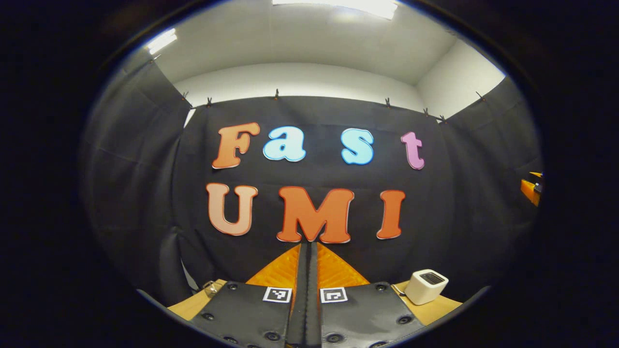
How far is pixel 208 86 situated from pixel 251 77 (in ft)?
1.655

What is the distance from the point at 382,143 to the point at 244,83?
4.436ft

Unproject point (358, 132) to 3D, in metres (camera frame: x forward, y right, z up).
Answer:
(0.576, 0.198, 0.199)

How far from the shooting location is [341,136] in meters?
0.582

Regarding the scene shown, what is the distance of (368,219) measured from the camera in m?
0.568

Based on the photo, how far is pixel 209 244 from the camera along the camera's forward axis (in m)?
0.532

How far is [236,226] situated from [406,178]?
30.19 inches

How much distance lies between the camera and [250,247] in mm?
550

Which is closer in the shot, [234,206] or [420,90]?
[234,206]

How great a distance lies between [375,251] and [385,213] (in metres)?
0.199

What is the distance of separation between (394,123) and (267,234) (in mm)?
775

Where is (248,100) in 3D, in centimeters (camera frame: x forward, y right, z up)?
(62.2, -29.7, 41.6)

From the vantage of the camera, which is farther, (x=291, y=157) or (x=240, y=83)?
(x=240, y=83)

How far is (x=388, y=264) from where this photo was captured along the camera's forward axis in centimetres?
53.7

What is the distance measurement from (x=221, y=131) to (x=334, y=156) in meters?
0.518

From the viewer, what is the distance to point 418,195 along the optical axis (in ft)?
1.903

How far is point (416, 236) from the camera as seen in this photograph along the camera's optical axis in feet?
1.832

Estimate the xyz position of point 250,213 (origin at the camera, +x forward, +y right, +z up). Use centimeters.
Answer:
(56.4, -23.4, -17.5)

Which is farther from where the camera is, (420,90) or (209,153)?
(420,90)

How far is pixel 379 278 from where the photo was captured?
52.3 cm

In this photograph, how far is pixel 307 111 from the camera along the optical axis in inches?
23.61
